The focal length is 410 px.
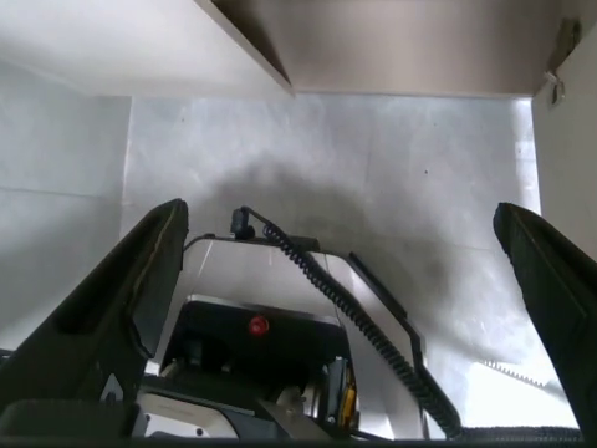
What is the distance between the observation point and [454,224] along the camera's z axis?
0.735 m

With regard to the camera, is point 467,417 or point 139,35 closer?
point 139,35

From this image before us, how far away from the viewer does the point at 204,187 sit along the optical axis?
0.895m

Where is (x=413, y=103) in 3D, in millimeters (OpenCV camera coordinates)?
(215, -224, 752)

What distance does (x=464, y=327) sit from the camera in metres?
0.741

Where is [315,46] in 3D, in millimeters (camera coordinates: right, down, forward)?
(28, -292, 668)

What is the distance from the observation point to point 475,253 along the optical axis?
2.377 ft

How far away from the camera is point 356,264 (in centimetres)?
57.0

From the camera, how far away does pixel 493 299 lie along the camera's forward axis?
721 mm

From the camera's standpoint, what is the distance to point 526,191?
0.691m

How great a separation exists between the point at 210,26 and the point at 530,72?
1.469ft

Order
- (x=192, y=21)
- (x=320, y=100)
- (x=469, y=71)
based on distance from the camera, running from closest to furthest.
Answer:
(x=192, y=21) < (x=469, y=71) < (x=320, y=100)

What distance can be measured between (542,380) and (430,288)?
25.0cm

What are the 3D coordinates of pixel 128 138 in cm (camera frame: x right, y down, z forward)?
(-38.6, -19.6, 94.7)

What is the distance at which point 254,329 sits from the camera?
23.71 inches

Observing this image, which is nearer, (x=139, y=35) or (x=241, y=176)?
(x=139, y=35)

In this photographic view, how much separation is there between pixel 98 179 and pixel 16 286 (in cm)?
26.3

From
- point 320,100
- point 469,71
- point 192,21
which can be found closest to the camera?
point 192,21

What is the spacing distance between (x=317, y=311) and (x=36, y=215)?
0.562 metres

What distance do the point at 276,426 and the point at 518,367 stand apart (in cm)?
52.5

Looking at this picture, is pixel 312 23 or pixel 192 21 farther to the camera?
pixel 312 23

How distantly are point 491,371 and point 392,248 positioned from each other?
28.7 cm

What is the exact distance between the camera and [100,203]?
906 millimetres
